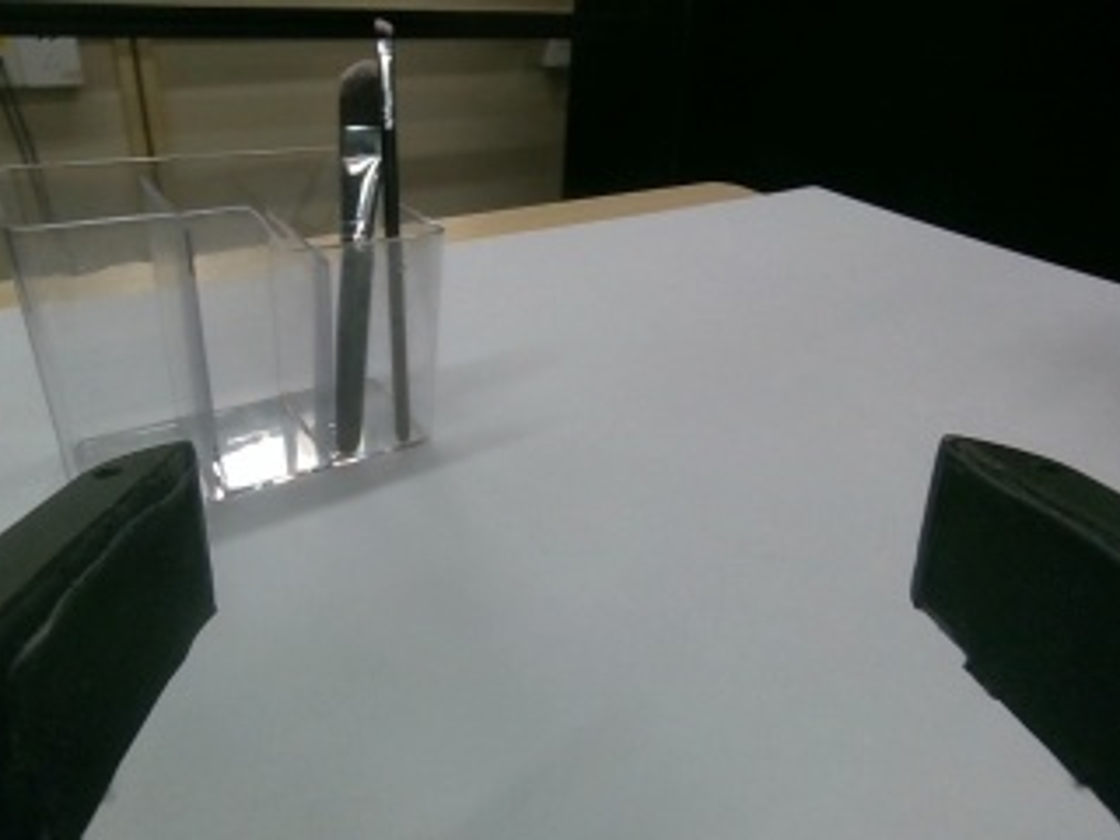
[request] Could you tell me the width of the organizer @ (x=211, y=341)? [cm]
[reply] I'd say 12.3cm.
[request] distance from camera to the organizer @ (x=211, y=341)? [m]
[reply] It's about 0.225m away.
